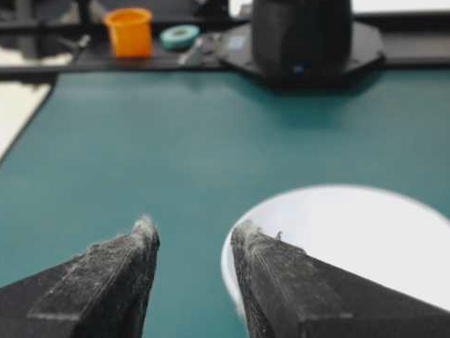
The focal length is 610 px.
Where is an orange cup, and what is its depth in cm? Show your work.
Pixel: (129, 31)
Edges: (108, 33), (151, 33)
Size in pixels = 151 - 108 = 43 px
Real size ≈ 5.8 cm
Depth = focal length * real size / size in pixels = 610 * 5.8 / 43 = 82.3 cm
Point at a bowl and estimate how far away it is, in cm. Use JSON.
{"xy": [375, 242], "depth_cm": 44.3}
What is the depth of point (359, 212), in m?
0.444
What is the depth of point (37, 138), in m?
0.683
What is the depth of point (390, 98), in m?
0.712
